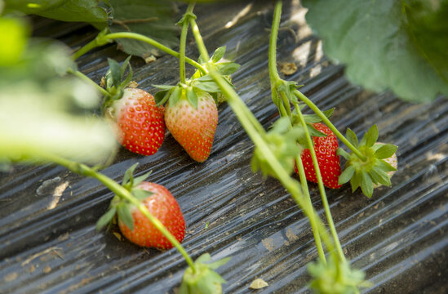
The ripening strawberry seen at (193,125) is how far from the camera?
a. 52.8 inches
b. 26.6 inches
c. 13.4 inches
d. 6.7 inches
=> c
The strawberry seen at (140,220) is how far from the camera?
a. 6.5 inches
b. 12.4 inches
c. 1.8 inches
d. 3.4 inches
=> b
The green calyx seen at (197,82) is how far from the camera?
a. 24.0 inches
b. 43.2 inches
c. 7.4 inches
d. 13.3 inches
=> d
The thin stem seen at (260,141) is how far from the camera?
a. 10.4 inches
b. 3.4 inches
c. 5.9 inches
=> a
